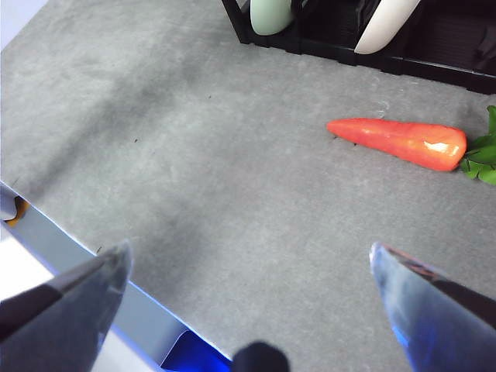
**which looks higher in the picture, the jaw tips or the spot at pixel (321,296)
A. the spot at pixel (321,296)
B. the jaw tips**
B. the jaw tips

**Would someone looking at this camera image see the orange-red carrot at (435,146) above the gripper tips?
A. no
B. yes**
B. yes

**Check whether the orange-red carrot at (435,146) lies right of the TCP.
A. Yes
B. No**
A. Yes

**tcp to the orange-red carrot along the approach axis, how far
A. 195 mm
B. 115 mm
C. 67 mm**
A. 195 mm

